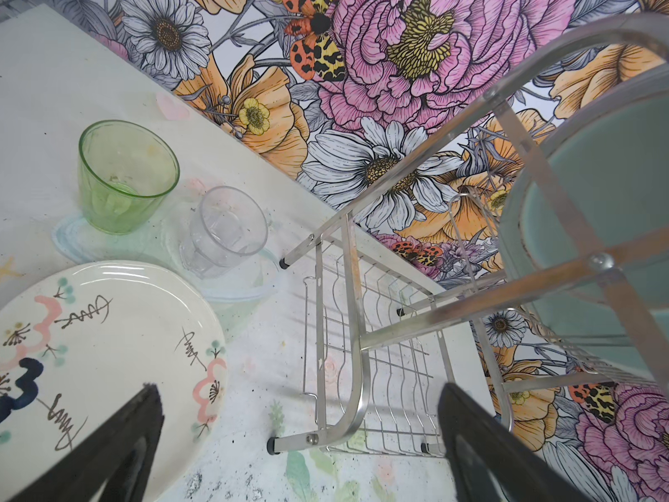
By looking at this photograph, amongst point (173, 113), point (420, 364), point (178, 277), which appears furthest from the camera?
point (420, 364)

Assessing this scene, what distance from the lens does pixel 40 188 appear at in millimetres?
249

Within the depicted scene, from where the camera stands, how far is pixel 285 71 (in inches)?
17.34

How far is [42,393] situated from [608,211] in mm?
431

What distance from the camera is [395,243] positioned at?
0.765 m

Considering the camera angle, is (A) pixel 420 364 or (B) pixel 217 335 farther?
(A) pixel 420 364

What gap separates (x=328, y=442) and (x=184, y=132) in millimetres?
434

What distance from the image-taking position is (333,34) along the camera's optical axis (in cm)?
40.7

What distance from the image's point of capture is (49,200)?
25.1 cm

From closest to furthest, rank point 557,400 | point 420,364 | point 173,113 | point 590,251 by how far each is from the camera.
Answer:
point 590,251, point 173,113, point 420,364, point 557,400

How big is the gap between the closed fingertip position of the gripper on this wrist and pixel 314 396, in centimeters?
32.1

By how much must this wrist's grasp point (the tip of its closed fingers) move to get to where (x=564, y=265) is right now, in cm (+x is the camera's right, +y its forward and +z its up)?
(14.3, 8.6, 4.1)

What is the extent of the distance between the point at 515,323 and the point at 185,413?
90.3 centimetres

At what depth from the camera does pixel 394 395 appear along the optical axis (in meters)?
0.514

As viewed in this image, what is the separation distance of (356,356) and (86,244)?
0.289 meters

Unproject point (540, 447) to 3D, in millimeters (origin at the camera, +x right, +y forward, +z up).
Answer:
(479, 743, -431)

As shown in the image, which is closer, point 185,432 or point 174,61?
point 185,432

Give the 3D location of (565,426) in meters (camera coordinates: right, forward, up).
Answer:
(0.523, 0.728, -0.375)

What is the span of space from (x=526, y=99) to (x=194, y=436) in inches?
25.11

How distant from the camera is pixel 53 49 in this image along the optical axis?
1.030 ft

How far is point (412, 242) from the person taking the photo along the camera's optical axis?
0.761m

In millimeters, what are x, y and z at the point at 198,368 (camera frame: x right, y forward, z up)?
(-143, 284, -115)

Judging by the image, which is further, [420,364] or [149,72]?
[420,364]

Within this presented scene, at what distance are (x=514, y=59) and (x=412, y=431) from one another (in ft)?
1.890

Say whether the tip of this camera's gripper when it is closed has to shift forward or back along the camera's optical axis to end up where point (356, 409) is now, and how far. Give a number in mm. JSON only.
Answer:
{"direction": "forward", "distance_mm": 157}

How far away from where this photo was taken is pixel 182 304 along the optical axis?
0.291 meters

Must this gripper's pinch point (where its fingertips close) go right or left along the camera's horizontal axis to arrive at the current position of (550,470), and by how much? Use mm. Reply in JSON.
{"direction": "right", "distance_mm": 59}
